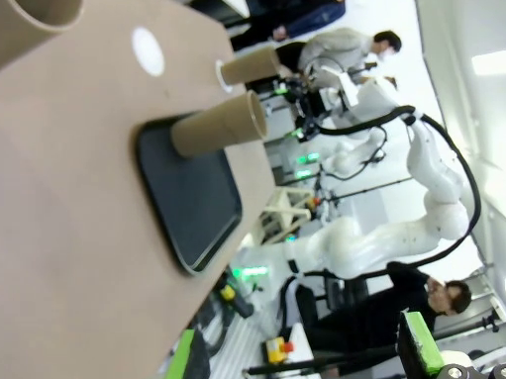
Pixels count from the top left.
Figure out the length of the cup at 258,65. I need it in centimetres.
At full length, the cup at 258,65 measures close to 16.7 centimetres.
nearer the camera? the cup at 258,65 or the black tray at 192,192
Comparing the cup at 258,65 with the black tray at 192,192, the nearer to the camera is the black tray.
